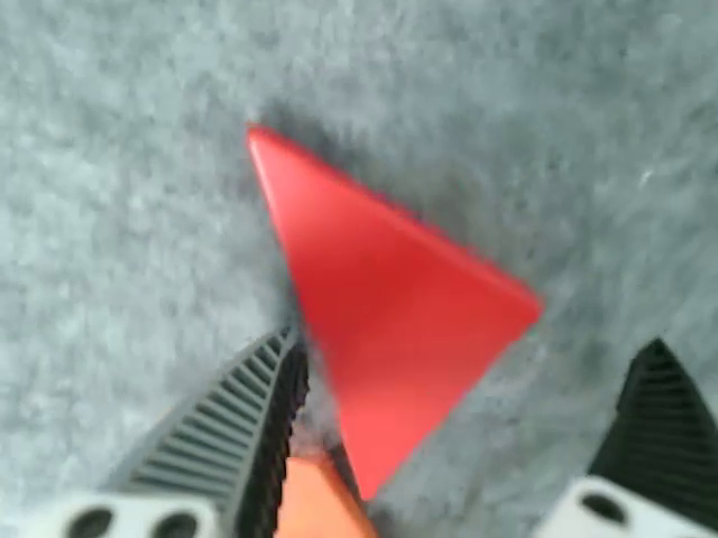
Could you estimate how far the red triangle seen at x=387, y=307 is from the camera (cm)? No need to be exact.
Close to 11 cm.
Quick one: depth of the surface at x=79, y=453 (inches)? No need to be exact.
5 in.
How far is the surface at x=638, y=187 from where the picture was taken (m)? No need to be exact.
Estimated at 0.10 m.
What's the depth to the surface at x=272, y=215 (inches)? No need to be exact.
4 in or so.
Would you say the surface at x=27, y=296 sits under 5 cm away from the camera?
nope
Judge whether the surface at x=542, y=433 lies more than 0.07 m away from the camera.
yep
